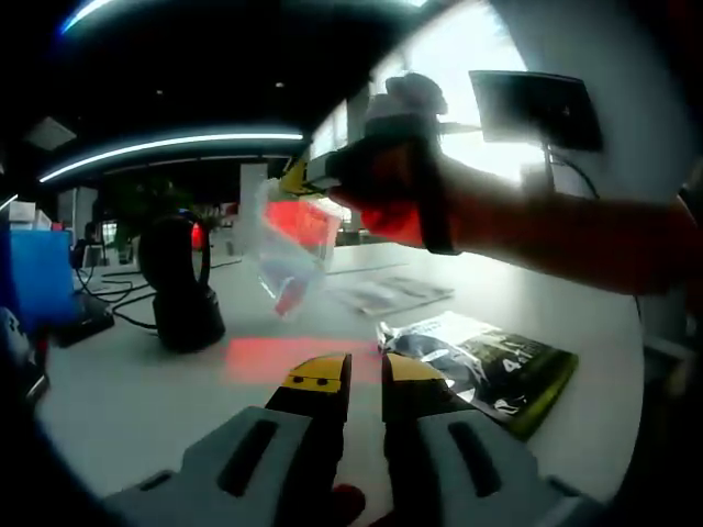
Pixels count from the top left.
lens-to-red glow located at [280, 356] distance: 21.3 centimetres
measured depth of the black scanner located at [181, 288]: 18.7 centimetres
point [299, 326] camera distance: 29.3 centimetres
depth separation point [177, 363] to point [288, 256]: 10.2 centimetres
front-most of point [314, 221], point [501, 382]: point [501, 382]
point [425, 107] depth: 15.3 centimetres
